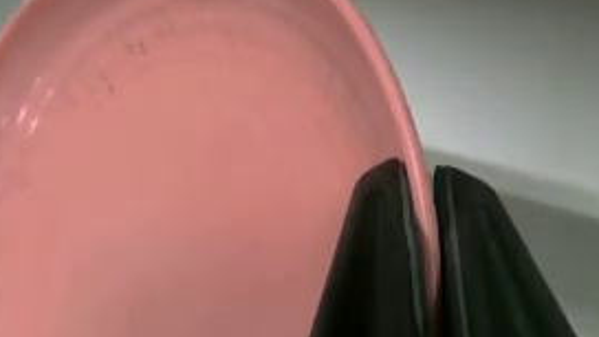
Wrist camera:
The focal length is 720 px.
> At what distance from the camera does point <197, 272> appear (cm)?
17.0
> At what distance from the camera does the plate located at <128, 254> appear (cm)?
18.4
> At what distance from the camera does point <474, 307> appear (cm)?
9.1
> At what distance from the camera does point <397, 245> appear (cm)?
10.1
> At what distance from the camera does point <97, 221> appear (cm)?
19.1
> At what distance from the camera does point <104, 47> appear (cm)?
19.3
